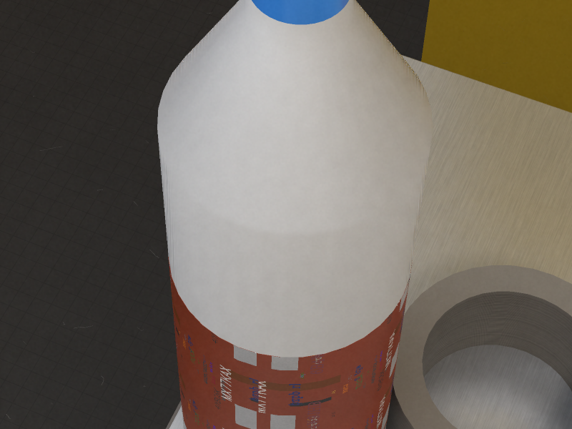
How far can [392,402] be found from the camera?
0.650 metres

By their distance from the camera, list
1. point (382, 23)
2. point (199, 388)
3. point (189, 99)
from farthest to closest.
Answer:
point (382, 23)
point (199, 388)
point (189, 99)

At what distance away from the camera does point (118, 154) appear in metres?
1.545

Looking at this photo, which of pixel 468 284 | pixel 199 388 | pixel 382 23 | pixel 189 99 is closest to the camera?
pixel 189 99

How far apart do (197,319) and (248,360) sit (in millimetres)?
23

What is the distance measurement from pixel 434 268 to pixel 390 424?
9.8 centimetres

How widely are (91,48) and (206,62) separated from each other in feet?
3.878

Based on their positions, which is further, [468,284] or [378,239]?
[468,284]

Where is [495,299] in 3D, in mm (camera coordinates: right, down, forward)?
(92, 38, 676)

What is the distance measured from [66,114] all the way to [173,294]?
1042mm

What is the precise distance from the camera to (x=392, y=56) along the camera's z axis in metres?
0.468

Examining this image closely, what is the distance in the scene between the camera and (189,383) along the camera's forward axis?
590 millimetres

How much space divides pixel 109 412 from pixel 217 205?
3.100 feet

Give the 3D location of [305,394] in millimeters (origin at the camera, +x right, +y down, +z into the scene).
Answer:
(7, 65, 552)

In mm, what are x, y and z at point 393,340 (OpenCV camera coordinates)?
(40, 47, 565)

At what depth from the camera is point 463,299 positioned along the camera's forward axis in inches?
26.26

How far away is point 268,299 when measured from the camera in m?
0.497

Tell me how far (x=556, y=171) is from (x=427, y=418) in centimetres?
18.5

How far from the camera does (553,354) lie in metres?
0.696

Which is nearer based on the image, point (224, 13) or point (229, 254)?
point (229, 254)

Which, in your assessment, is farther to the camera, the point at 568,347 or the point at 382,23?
the point at 382,23

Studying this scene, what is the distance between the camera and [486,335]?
70.2cm

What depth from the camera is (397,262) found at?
510 millimetres
